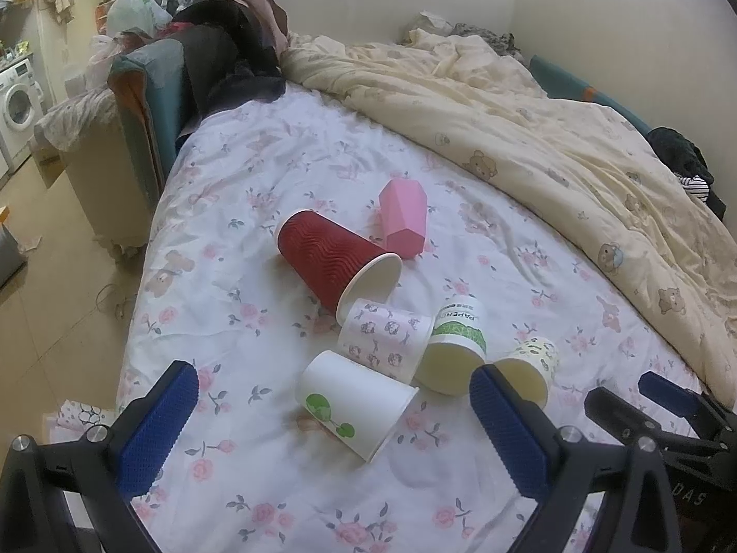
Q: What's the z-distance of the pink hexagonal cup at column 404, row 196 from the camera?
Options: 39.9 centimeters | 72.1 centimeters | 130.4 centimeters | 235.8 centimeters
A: 39.9 centimeters
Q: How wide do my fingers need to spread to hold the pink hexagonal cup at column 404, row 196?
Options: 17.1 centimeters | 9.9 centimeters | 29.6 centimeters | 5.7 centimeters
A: 5.7 centimeters
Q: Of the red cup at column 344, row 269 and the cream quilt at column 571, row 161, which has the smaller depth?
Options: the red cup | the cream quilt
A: the red cup
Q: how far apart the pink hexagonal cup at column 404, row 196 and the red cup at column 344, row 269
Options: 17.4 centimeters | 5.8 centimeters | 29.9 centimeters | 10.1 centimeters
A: 17.4 centimeters
